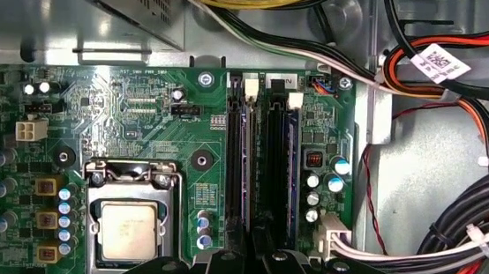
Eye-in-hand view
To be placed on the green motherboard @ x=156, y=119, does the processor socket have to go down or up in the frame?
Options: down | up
up
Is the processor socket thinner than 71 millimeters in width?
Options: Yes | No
Yes
